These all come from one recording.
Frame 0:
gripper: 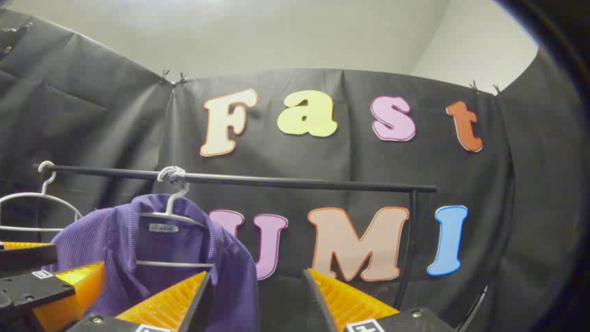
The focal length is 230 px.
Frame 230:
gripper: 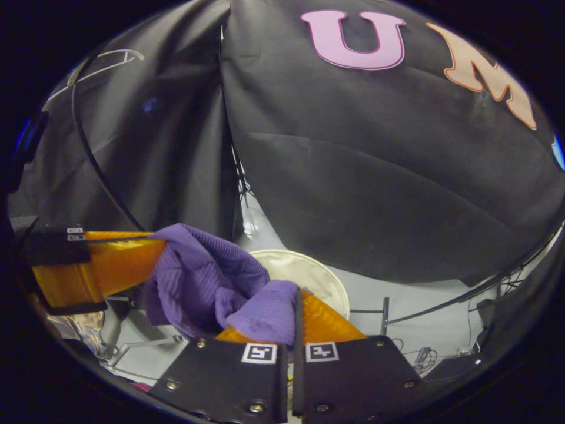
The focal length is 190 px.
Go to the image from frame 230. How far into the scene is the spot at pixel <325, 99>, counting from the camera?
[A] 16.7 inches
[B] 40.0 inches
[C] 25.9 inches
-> [A] 16.7 inches
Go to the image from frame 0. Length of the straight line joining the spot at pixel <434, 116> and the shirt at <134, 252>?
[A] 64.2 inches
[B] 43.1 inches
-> [B] 43.1 inches
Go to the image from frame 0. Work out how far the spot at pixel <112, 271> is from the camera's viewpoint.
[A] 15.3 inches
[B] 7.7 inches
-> [B] 7.7 inches
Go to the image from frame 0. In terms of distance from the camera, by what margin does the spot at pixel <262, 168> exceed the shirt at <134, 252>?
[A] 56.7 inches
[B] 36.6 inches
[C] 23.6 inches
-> [C] 23.6 inches
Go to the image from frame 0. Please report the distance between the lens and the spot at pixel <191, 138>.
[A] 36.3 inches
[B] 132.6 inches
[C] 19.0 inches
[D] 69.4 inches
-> [A] 36.3 inches
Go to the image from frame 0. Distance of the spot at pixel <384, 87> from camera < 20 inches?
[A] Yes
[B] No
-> [B] No
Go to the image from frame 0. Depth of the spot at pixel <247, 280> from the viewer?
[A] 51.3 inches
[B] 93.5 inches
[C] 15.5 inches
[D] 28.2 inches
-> [C] 15.5 inches
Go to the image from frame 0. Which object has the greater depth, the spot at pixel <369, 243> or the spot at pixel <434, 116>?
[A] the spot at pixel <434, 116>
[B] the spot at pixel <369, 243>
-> [A] the spot at pixel <434, 116>
